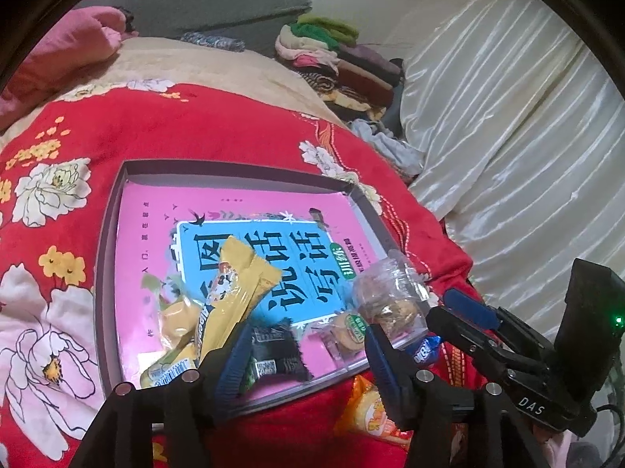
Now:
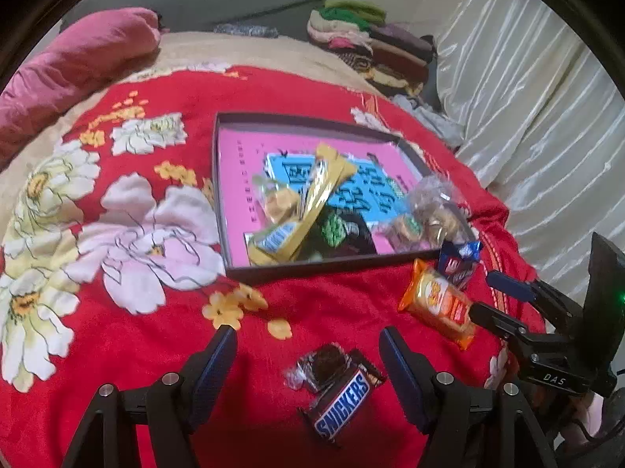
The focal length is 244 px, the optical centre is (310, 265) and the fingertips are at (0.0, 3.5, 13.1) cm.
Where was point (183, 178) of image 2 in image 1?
[69, 274]
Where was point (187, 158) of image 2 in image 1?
[79, 235]
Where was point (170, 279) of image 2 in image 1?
[66, 426]
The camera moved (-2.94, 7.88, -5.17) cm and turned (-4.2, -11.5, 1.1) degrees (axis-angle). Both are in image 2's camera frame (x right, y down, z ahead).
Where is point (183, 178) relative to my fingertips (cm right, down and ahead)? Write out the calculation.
Same point in image 1: (69, 274)
Lens distortion: too large to triangulate
Depth by eye ≈ 18.9 cm
Right of the camera ≈ -11.5 cm
Down from the camera ≈ -7.8 cm
Offset = (right, down, depth) - fingertips = (-11.5, -7.8, 18.9) - (0.0, 3.5, 13.1) = (-11.5, -11.3, 5.8) cm
If I closed now, would that point be between the fingertips? no
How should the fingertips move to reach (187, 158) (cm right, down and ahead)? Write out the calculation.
Same point in image 1: (79, 235)
Lens distortion: too large to triangulate
Depth by eye ≈ 21.0 cm
Right of the camera ≈ -12.6 cm
Down from the camera ≈ -11.0 cm
Offset = (right, down, depth) - fingertips = (-12.6, -11.0, 21.0) - (0.0, 3.5, 13.1) = (-12.6, -14.5, 7.9) cm
If I closed now, would that point be between the fingertips? no
